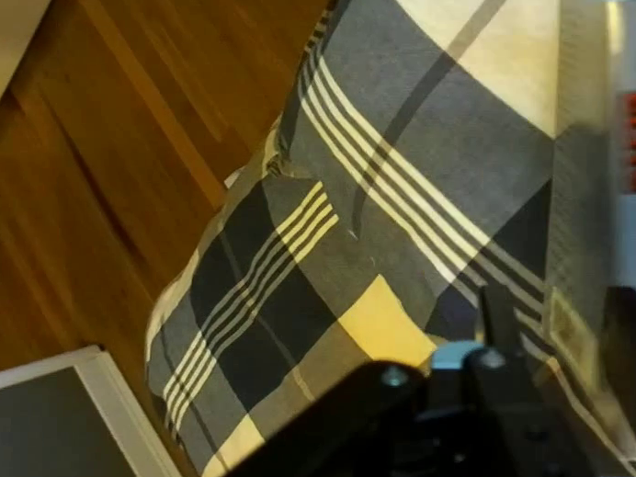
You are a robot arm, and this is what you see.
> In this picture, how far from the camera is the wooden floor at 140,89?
The depth is 1.810 metres.
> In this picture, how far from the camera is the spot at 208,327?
The depth is 0.684 metres.
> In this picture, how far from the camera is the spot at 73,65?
The depth is 1.980 metres.
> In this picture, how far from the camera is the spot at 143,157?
The depth is 1.846 metres.
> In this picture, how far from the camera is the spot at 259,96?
The depth is 1.537 metres.
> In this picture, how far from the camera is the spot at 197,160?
The depth is 1.711 metres.
